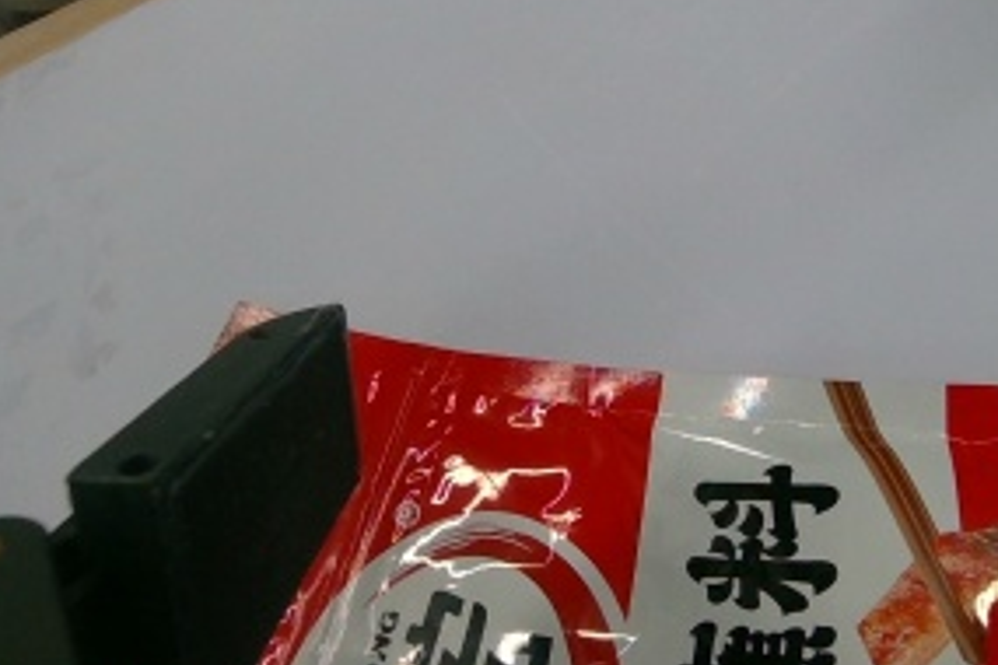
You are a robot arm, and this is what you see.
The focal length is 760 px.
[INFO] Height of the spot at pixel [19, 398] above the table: 0.000 m
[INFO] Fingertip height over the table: 0.056 m
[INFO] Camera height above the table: 0.151 m
